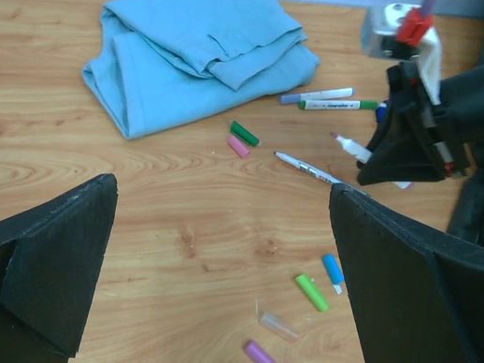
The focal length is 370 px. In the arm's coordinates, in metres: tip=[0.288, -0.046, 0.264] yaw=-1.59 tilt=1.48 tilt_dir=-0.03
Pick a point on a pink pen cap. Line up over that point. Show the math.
Pink pen cap: pixel (237, 145)
Spot straight below the gripper: (179, 306)
Offset right in the image ≈ 0.055 m
Offset up in the image ≈ 0.188 m
Image right, in the arm's axes = (cos(yaw), sin(yaw)) = (cos(-1.59), sin(-1.59)) = (-0.019, -1.000)
Image up, in the arm's axes = (-sin(yaw), cos(yaw)) = (1.000, -0.019)
Move = offset right × image right + offset up × image up = 0.055 × (-0.019, -1.000) + 0.188 × (1.000, -0.019) = (0.187, -0.059) m
New position = tip + move = (0.288, -0.046) + (0.187, -0.059) = (0.475, -0.105) m
Distance to move = √(0.187² + (-0.059)²) = 0.196 m
Lined up before moving (within 0.02 m)? 0.196 ≥ 0.02, so no
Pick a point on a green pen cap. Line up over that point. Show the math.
Green pen cap: pixel (304, 281)
Spot straight below the gripper: (179, 306)
Offset right in the image ≈ 0.126 m
Offset up in the image ≈ 0.030 m
Image right, in the arm's axes = (cos(yaw), sin(yaw)) = (cos(-1.59), sin(-1.59)) = (-0.019, -1.000)
Image up, in the arm's axes = (-sin(yaw), cos(yaw)) = (1.000, -0.019)
Move = offset right × image right + offset up × image up = 0.126 × (-0.019, -1.000) + 0.030 × (1.000, -0.019) = (0.028, -0.127) m
New position = tip + move = (0.288, -0.046) + (0.028, -0.127) = (0.316, -0.173) m
Distance to move = √(0.028² + (-0.127)²) = 0.130 m
Lined up before moving (within 0.02 m)? 0.130 ≥ 0.02, so no
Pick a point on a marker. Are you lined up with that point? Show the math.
Marker: pixel (334, 94)
Spot straight below the gripper: (179, 306)
Offset right in the image ≈ 0.198 m
Offset up in the image ≈ 0.295 m
Image right, in the arm's axes = (cos(yaw), sin(yaw)) = (cos(-1.59), sin(-1.59)) = (-0.019, -1.000)
Image up, in the arm's axes = (-sin(yaw), cos(yaw)) = (1.000, -0.019)
Move = offset right × image right + offset up × image up = 0.198 × (-0.019, -1.000) + 0.295 × (1.000, -0.019) = (0.291, -0.204) m
New position = tip + move = (0.288, -0.046) + (0.291, -0.204) = (0.579, -0.250) m
Distance to move = √(0.291² + (-0.204)²) = 0.355 m
Lined up (within 0.02 m)? 0.355 ≥ 0.02, so no
